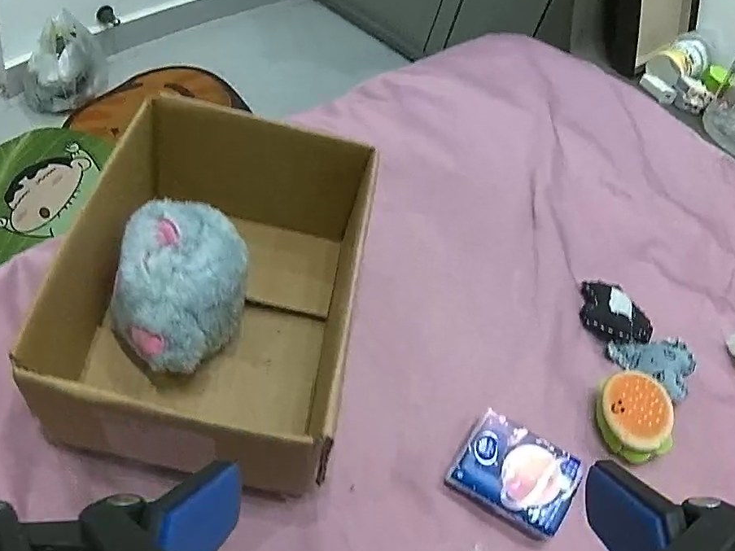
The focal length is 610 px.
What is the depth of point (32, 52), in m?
0.974
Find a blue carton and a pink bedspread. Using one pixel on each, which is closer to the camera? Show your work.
Blue carton: pixel (523, 477), depth ≈ 33.9 cm
Pink bedspread: pixel (532, 176), depth ≈ 52.8 cm
Depths: 33.9 < 52.8
Closer to the camera: blue carton
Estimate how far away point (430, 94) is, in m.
0.564
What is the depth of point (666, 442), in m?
0.372
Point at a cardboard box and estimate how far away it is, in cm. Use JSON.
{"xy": [260, 407], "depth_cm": 34.4}
